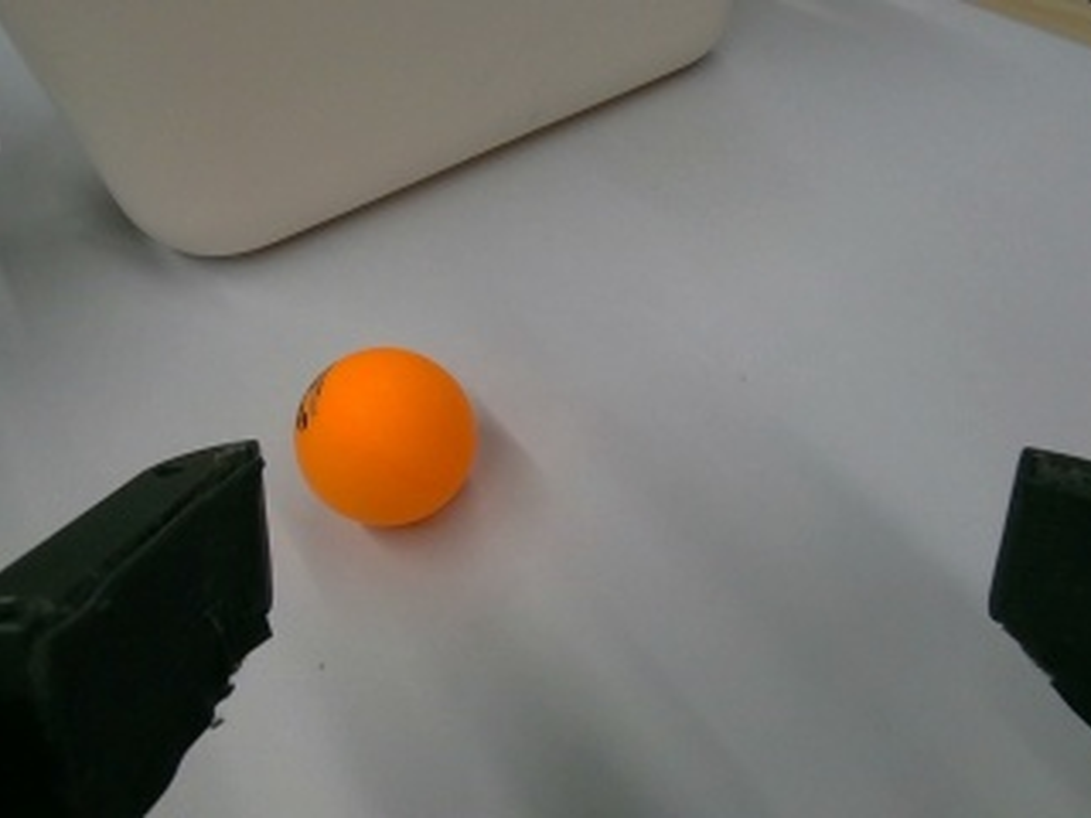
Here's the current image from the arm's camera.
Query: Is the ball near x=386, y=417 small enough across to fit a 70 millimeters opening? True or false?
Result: True.
